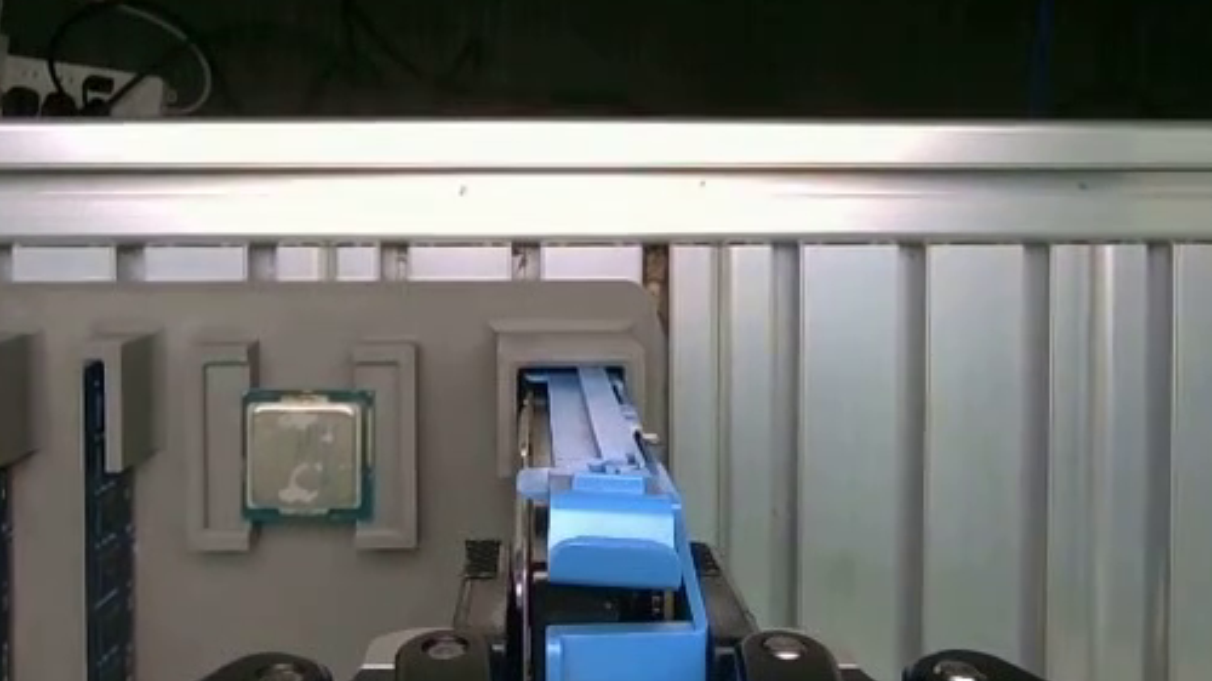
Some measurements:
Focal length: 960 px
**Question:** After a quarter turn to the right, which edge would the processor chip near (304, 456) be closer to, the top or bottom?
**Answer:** Top.

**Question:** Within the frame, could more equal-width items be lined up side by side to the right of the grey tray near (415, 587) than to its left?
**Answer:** Yes.

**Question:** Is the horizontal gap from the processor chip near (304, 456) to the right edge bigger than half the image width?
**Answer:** Yes.

